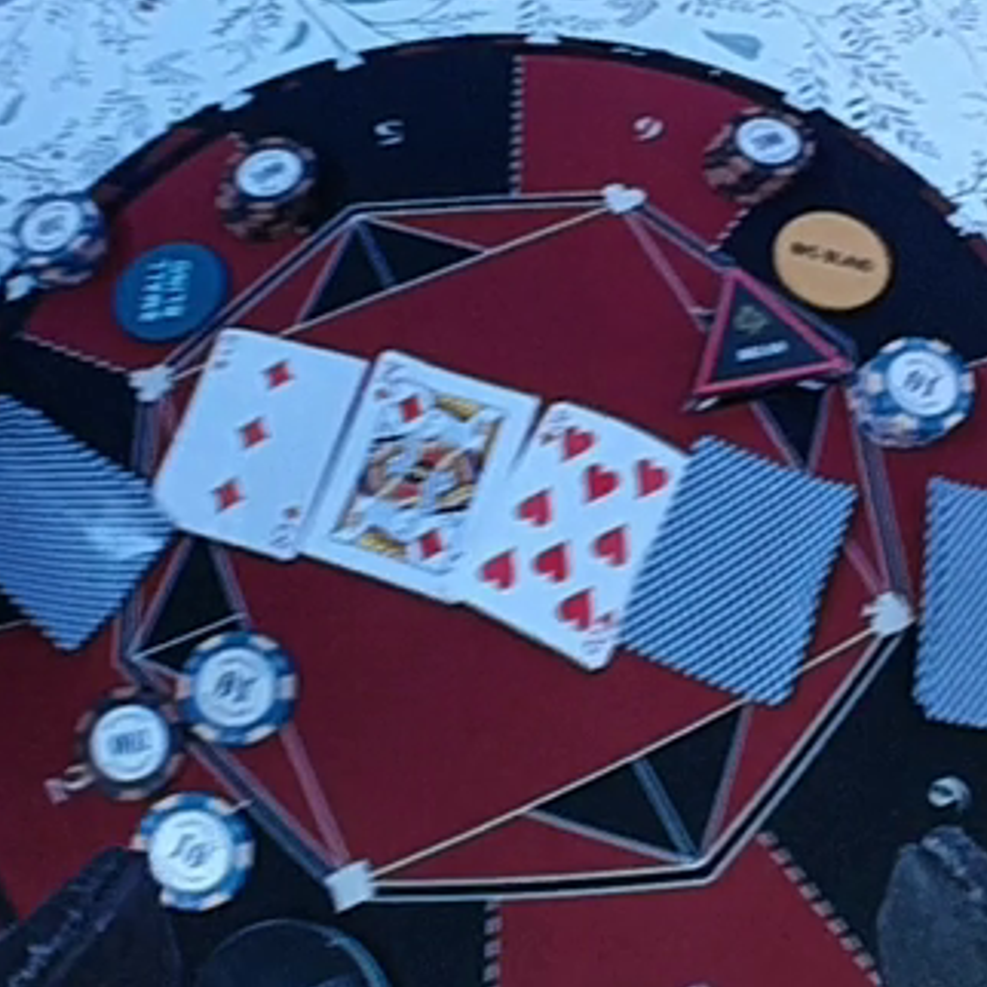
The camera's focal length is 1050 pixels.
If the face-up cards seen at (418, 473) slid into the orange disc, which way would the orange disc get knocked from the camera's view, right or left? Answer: right
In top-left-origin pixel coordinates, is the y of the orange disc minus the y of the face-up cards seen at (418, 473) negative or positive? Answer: negative
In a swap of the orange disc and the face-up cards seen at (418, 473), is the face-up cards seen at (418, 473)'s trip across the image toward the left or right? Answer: right
